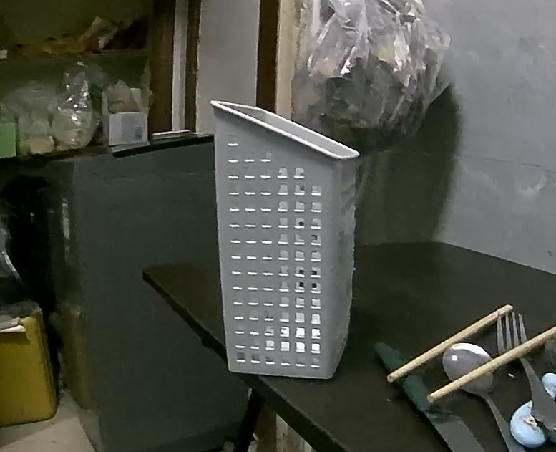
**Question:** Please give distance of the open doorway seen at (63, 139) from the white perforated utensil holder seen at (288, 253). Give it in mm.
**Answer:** 1864

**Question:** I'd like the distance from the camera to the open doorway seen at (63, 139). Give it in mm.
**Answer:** 1943

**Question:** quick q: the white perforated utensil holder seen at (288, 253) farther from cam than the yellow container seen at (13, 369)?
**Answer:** No.

